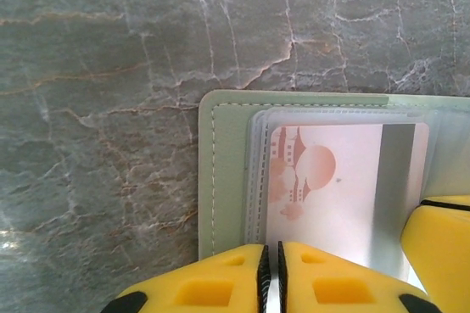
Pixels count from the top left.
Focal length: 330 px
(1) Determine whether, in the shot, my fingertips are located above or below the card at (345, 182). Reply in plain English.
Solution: In the shot, the fingertips are below the card at (345, 182).
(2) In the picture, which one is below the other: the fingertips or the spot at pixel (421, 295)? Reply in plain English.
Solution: In the picture, the spot at pixel (421, 295) is below the fingertips.
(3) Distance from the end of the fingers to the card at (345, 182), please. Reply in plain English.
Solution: Straight-line range from the fingertips to the card at (345, 182): 0.031 meters.
